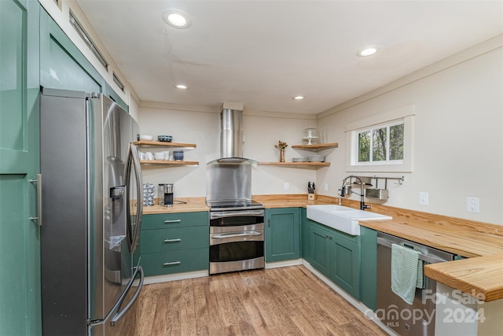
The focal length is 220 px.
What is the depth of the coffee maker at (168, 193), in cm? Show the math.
Edges: (168, 183), (168, 206)
Actual span: about 30.4 cm
Span in pixels = 206 - 183 = 23 px
Depth = focal length * actual span / span in pixels = 220 * 30.4 / 23 = 290.8 cm
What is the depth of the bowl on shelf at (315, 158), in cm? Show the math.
Edges: (307, 158), (325, 158)
Actual span: about 30.5 cm
Span in pixels = 325 - 307 = 18 px
Depth = focal length * actual span / span in pixels = 220 * 30.5 / 18 = 372.8 cm
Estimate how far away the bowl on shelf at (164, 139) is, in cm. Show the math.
Edges: (157, 138), (172, 139)
Actual span: about 21.1 cm
Span in pixels = sqrt((172 - 157)^2 + (139 - 138)^2) = 15 px
Depth = focal length * actual span / span in pixels = 220 * 21.1 / 15 = 309.5 cm
